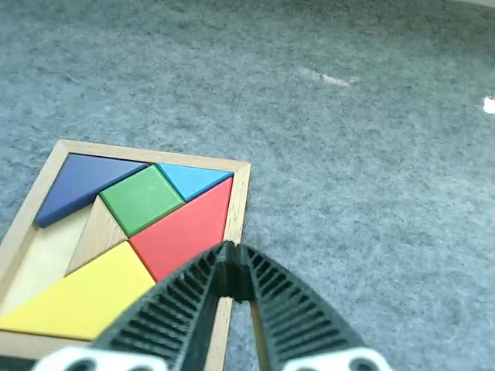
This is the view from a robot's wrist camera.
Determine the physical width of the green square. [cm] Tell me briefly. About 3.4 centimetres.
